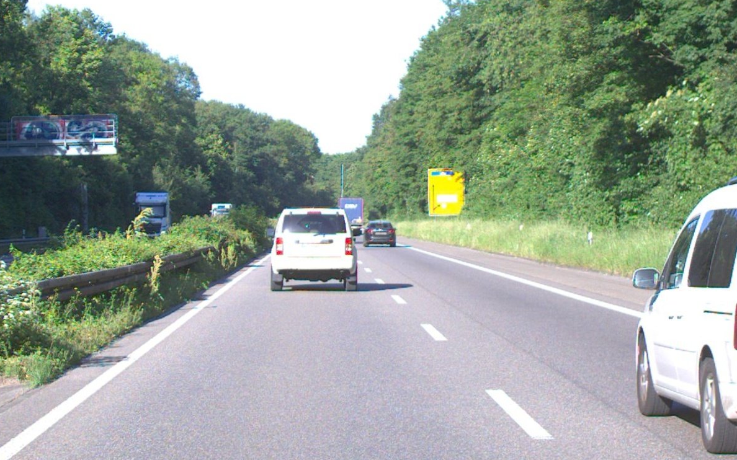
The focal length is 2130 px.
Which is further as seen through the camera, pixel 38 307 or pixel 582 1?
pixel 582 1

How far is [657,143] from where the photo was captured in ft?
254

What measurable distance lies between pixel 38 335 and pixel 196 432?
20.9ft

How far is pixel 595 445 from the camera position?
14.3 m

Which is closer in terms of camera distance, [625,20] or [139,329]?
[139,329]

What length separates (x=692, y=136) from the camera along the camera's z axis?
67627mm

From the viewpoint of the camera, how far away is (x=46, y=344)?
68.8 feet

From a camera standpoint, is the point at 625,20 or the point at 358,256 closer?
the point at 358,256

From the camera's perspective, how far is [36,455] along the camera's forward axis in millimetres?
13378

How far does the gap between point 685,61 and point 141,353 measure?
51018 millimetres

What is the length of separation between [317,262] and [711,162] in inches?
1053

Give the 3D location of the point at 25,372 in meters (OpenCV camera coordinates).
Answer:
(-3.27, 1.35, 20.17)

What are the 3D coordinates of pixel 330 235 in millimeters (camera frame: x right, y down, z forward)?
(-765, 115, 43247)

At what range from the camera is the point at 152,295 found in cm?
3325

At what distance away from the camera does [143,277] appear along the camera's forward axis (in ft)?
111

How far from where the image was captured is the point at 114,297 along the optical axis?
101 feet

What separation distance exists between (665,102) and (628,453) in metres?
58.5

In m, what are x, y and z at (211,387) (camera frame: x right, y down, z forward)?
(-1.40, 1.40, 18.93)

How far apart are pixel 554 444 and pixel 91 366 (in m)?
8.16

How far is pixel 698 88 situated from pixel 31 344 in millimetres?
49140

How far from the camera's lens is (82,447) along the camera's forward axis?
46.0 feet

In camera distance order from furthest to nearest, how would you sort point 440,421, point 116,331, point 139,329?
point 139,329
point 116,331
point 440,421

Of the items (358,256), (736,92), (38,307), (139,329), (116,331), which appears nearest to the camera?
(38,307)
